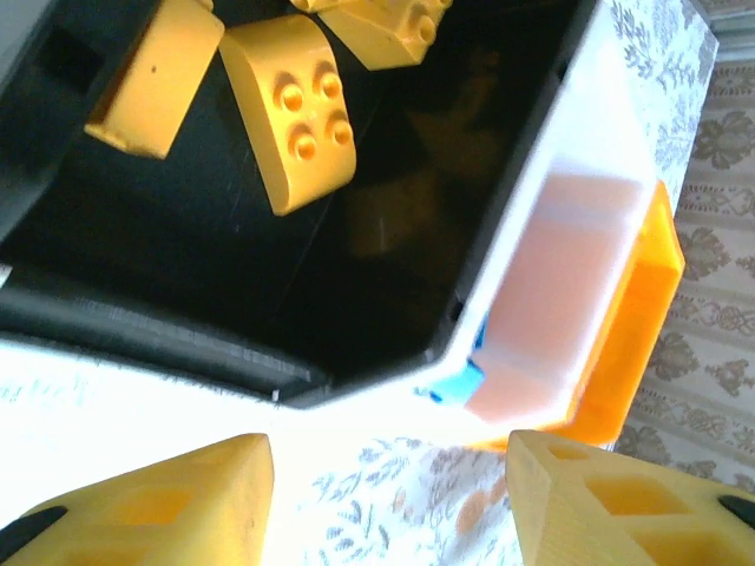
tcp to the white plastic rectangular bin seen at 525,201 along the approach axis, how far
Answer in a sentence.
Answer: In the pointing direction, the distance still to close between the jaws and the white plastic rectangular bin seen at 525,201 is 3.3 inches.
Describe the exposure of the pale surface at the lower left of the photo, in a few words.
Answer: Overexposed, washed out to white
How far forward along the approach axis does the orange-yellow plastic rectangular bin seen at 655,260 sit relative to the gripper's fingertips? Answer in a sentence.
Answer: Moving straight along its axis, the tool tip reaches the level of the orange-yellow plastic rectangular bin seen at 655,260 after 9.0 inches.
Lateral shift needed to align the end effector with the orange-yellow plastic rectangular bin seen at 655,260? Answer in a sentence.
Answer: Measured sideways from the fingers, the position of the orange-yellow plastic rectangular bin seen at 655,260 is 7.5 inches to the right.
Camera view: the white plastic rectangular bin seen at 525,201 left or right of the gripper? Answer in a sentence.
Answer: The white plastic rectangular bin seen at 525,201 is positioned to the gripper's right.
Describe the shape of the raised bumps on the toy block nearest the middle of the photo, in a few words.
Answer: Short and round, like cylinders
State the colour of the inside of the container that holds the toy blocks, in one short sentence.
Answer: The inside of the container is black.
